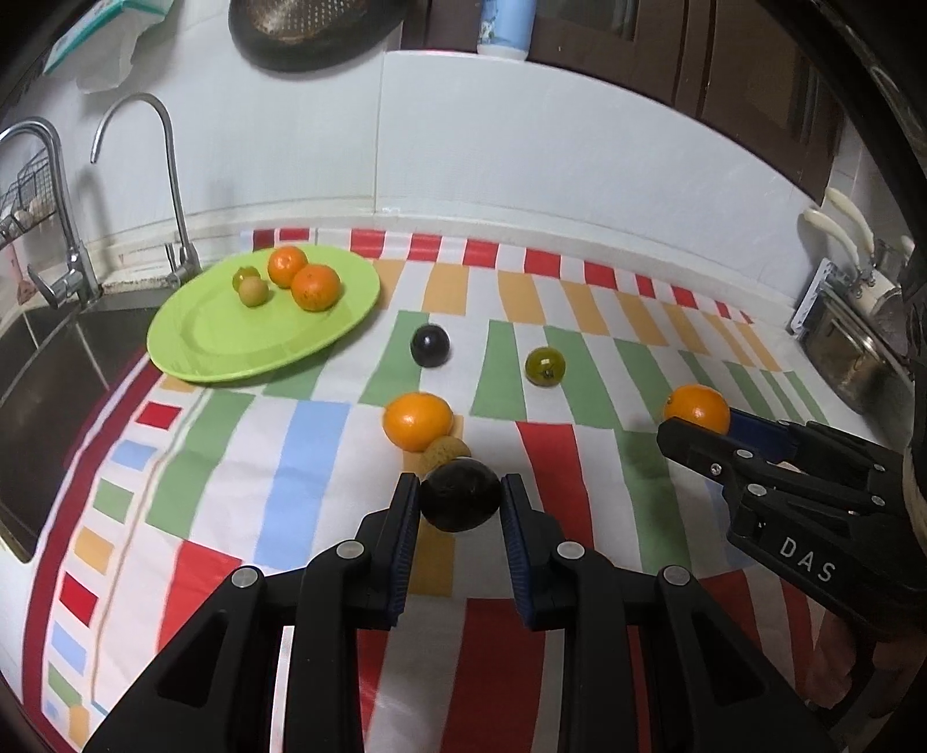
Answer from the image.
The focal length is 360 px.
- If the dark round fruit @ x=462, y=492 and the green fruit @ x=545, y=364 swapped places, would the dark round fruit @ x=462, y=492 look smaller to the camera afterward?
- yes
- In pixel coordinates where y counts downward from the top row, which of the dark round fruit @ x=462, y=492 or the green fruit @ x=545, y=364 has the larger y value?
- the dark round fruit
